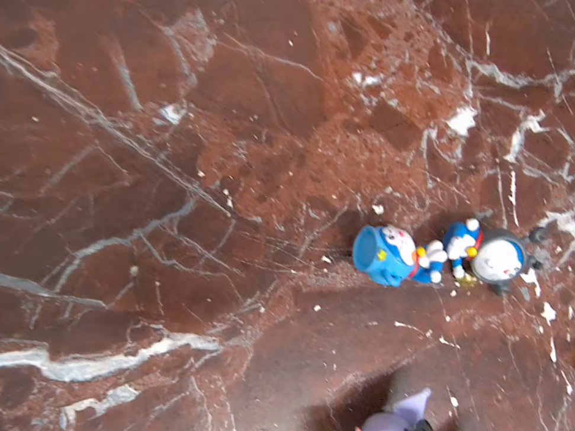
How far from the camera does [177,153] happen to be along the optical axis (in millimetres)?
214

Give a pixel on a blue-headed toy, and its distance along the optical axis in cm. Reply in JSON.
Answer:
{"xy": [385, 256], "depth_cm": 19.8}

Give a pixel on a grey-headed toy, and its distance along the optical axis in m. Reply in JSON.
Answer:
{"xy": [496, 261], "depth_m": 0.218}

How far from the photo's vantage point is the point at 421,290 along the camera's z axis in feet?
0.761

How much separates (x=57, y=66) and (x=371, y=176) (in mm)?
174

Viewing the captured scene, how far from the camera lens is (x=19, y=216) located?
191 mm

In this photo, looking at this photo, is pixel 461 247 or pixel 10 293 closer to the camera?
pixel 10 293

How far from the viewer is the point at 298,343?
0.691 ft

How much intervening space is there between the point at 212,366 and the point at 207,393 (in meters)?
0.013

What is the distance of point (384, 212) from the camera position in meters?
0.235

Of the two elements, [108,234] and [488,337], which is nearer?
[108,234]

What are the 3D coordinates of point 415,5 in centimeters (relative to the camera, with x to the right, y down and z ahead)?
(7.8, -11.8, 26.3)

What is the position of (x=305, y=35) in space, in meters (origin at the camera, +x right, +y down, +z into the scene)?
(0.010, -0.094, 0.243)

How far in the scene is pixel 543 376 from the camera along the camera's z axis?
24.1cm

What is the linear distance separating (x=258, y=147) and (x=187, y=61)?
0.056 meters

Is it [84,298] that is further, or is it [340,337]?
[340,337]

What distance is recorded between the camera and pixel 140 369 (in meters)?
0.191

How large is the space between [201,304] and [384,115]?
0.482 ft

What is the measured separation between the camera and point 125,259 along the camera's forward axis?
0.651 ft
